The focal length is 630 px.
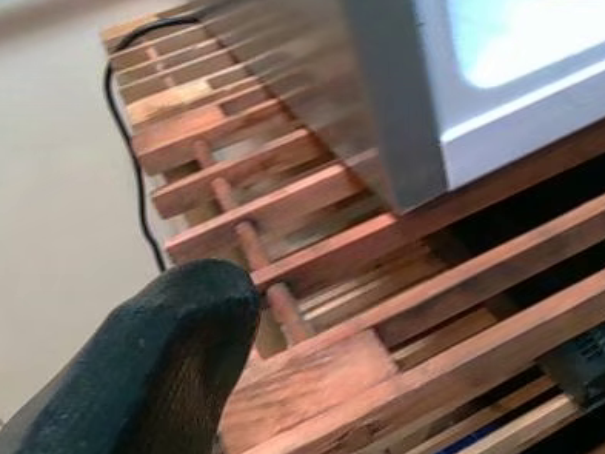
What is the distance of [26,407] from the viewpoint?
0.067 m

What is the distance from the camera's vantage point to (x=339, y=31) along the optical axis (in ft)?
0.640

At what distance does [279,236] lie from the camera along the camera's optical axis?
274mm

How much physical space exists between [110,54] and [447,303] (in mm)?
458

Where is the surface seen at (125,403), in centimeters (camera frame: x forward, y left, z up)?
(6.4, 1.7, -1.7)

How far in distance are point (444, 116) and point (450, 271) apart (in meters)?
0.055

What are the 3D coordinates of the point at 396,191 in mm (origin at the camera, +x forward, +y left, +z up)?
(221, -34, 12)

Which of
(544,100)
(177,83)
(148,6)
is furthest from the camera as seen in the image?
(148,6)

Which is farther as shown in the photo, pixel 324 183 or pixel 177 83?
pixel 177 83

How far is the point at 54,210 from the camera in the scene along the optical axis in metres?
0.648

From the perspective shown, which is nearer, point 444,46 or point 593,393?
point 444,46

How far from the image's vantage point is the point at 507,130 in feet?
0.731

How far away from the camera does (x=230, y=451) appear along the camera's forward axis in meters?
0.171

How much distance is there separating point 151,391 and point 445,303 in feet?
0.480

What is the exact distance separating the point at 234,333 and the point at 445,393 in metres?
0.098

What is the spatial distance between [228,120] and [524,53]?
6.94 inches

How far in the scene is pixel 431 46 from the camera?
0.201 m

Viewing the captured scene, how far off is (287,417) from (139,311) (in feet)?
0.350

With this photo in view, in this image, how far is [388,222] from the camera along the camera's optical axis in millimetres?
234

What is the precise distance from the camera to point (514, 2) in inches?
10.43

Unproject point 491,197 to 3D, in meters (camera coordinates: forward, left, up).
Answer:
(0.238, -0.074, 0.011)

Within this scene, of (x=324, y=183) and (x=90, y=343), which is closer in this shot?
(x=90, y=343)

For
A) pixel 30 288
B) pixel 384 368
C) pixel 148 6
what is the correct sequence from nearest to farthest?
pixel 384 368
pixel 148 6
pixel 30 288
